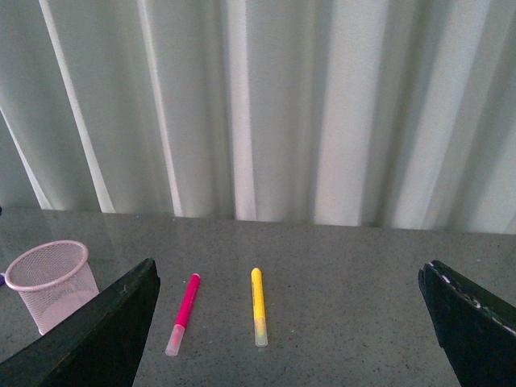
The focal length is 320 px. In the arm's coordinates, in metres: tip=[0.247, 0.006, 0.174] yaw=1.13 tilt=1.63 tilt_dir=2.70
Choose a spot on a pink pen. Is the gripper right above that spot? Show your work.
Pink pen: at (181, 322)
Where the gripper would land: below the image
Gap right in the image ~ -0.117 m
Gap up in the image ~ 0.224 m
Image right, in the arm's axes = (cos(yaw), sin(yaw)) = (cos(1.13), sin(1.13)) = (0.427, 0.904)
Image up, in the arm's axes = (-sin(yaw), cos(yaw)) = (-0.904, 0.427)
Move = gap right * image right + gap up * image up = -0.117 * (0.427, 0.904) + 0.224 * (-0.904, 0.427) = (-0.252, -0.010) m
New position = tip + move = (0.247, 0.006) + (-0.252, -0.010) = (-0.005, -0.004) m
Length of the move = sqrt((-0.252)**2 + (-0.010)**2) = 0.252 m
Lined up (within 0.02 m)? 0.252 >= 0.02, so no
